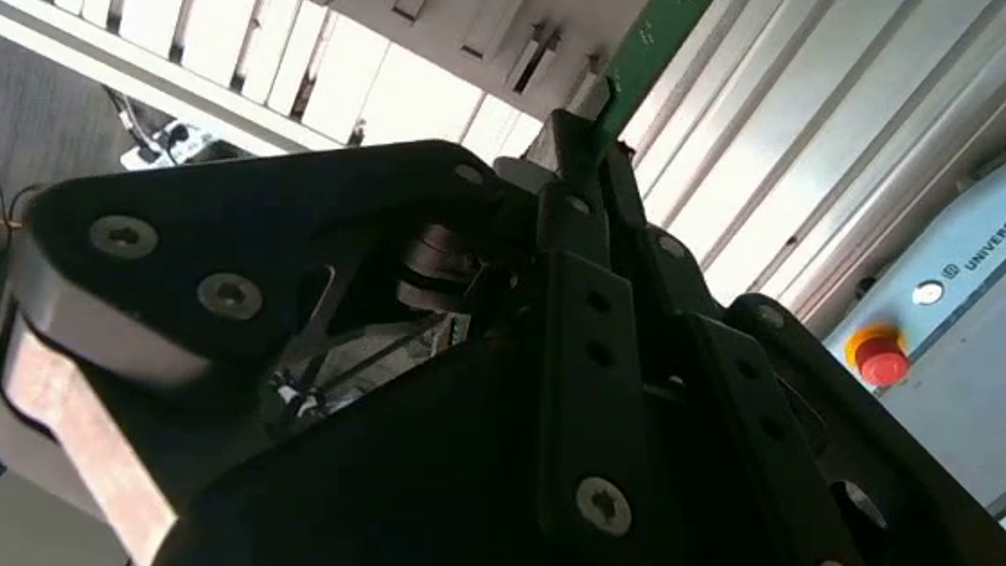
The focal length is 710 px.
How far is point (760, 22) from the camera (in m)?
0.392
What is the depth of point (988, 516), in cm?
9.4
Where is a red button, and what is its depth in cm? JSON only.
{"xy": [881, 360], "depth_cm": 42.3}
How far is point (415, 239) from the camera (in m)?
0.111
